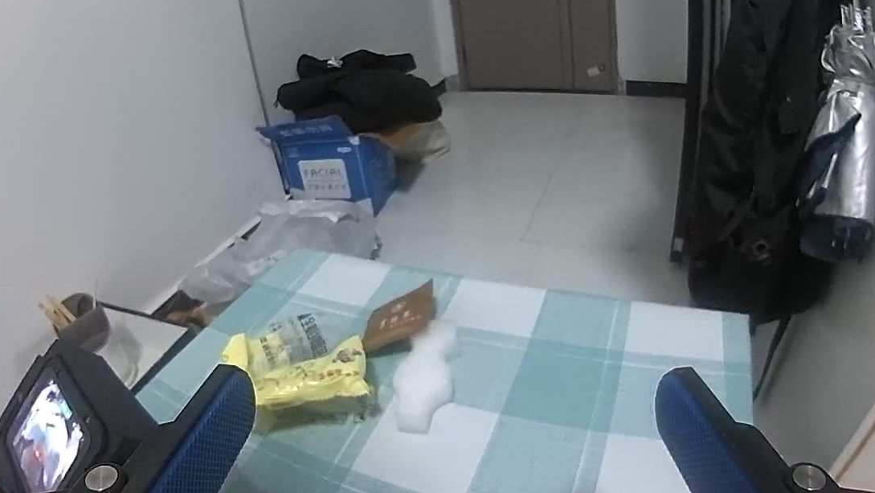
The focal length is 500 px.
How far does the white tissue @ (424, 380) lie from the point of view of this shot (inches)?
The z-distance from the camera to the white tissue @ (424, 380) is 12.2 in.
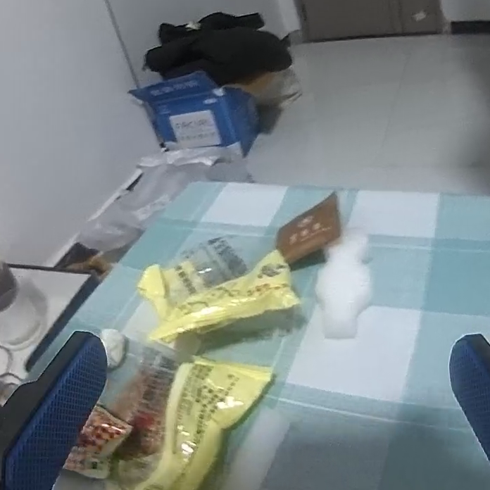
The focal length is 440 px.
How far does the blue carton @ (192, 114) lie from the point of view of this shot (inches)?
The z-distance from the camera to the blue carton @ (192, 114) is 53.1 in.
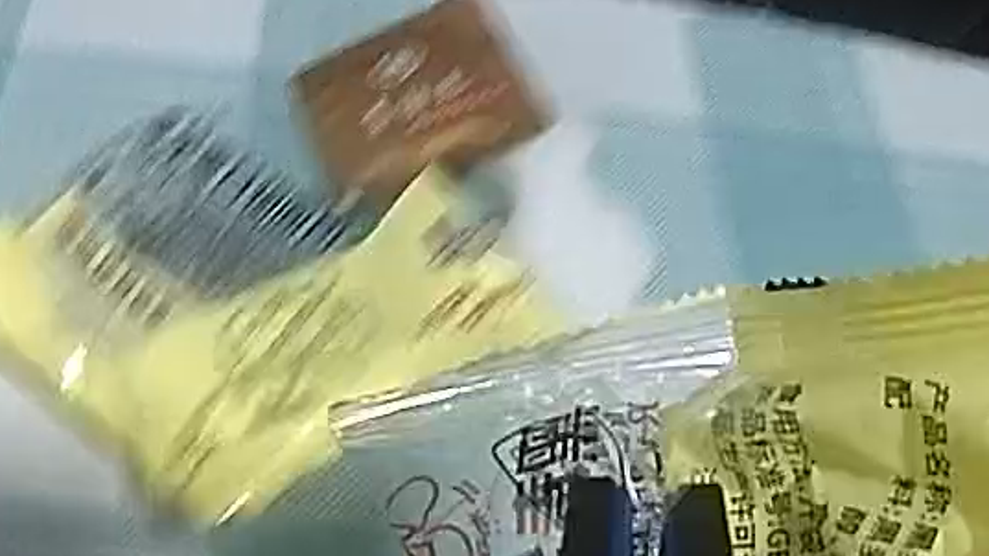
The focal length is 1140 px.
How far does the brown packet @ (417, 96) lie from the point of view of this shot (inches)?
The z-distance from the camera to the brown packet @ (417, 96) is 12.5 in.
